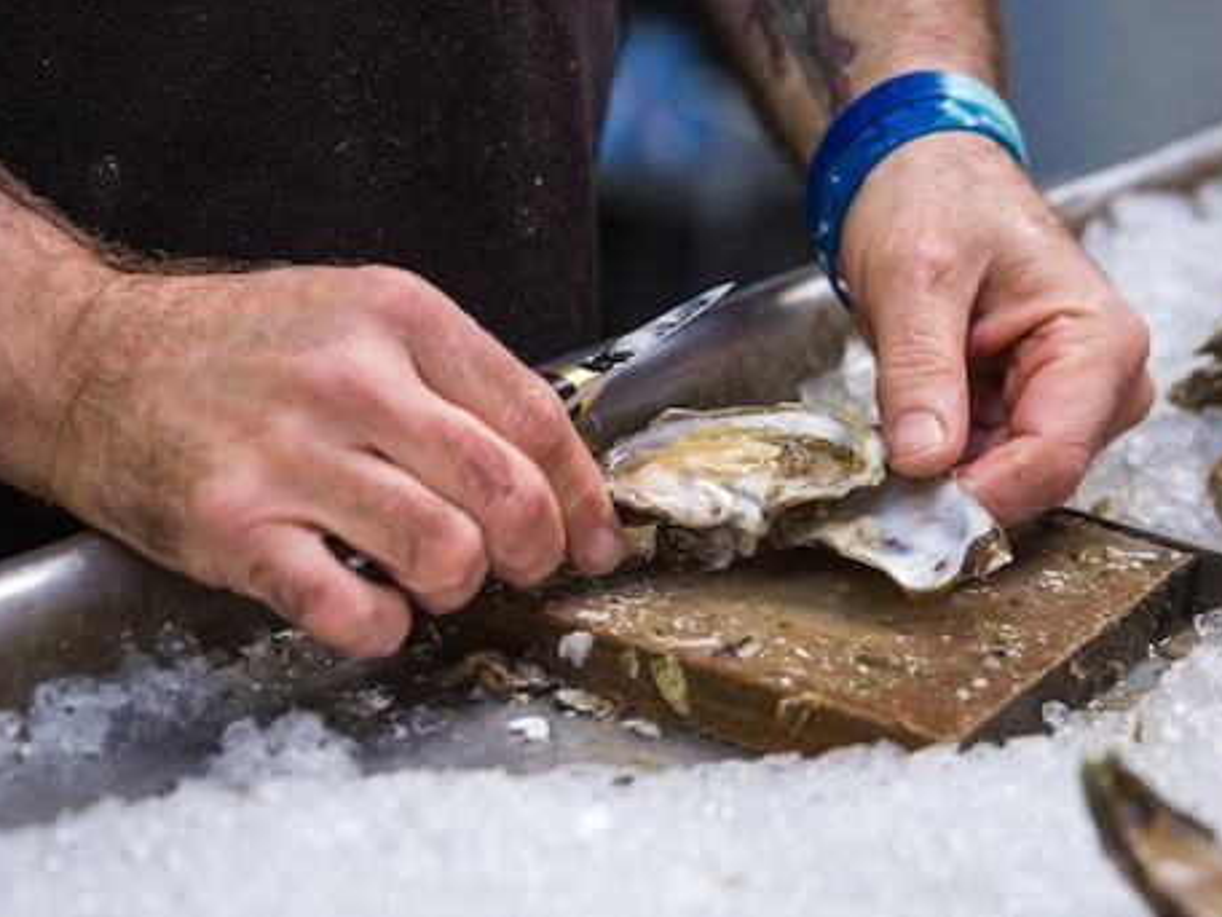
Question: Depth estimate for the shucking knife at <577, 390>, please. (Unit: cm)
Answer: 77.8 cm

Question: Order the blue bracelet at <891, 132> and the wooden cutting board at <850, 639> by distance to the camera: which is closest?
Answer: The wooden cutting board

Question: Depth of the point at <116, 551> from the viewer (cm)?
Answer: 72.1 cm

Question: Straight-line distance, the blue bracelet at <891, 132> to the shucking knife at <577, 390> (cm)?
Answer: 20.5 cm

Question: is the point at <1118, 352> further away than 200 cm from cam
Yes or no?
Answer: No

